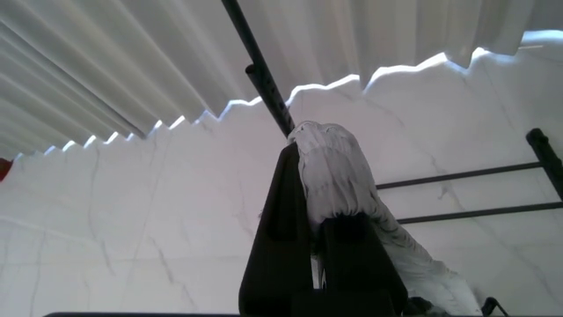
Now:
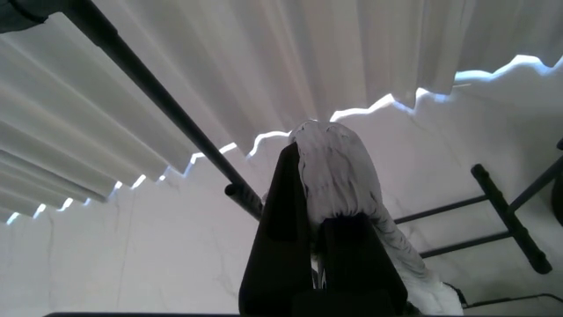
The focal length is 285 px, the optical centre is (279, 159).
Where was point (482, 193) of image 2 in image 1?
[536, 160]
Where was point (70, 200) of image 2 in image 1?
[116, 134]
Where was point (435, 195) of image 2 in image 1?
[477, 157]
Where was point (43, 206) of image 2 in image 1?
[93, 137]
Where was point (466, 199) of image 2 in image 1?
[516, 164]
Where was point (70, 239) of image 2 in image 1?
[112, 168]
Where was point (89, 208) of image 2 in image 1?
[130, 143]
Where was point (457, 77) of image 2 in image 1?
[526, 38]
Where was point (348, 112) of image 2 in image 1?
[394, 69]
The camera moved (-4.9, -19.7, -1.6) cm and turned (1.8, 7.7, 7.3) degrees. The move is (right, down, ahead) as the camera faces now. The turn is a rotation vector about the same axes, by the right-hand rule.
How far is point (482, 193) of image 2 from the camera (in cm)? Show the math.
Match in image 1: (536, 160)
Lens distortion: small
With the camera's turn undone = (536, 160) rotated by (-1.8, -7.7, -7.3) degrees = (472, 141)
Shift in y = 141 - 193 = -52 px
Pixels from centre = 141 - 159 = -18 px
Depth = (focal length * move down - pixels from centre * move ahead) / shift = (285 * (-19.7) - (-18) * (-1.6)) / (-52) = (-5614.5 - 28.8) / (-52) = -5643.3 / (-52) = 108.5 cm
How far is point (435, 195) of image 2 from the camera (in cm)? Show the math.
Match in image 1: (477, 157)
Lens distortion: small
With the camera's turn undone = (477, 157) rotated by (-1.8, -7.7, -7.3) degrees = (424, 145)
Shift in y = 145 - 195 = -50 px
Pixels from centre = 145 - 159 = -14 px
Depth = (focal length * move down - pixels from centre * move ahead) / shift = (285 * (-19.7) - (-14) * (-1.6)) / (-50) = (-5614.5 - 22.4) / (-50) = -5636.9 / (-50) = 112.7 cm
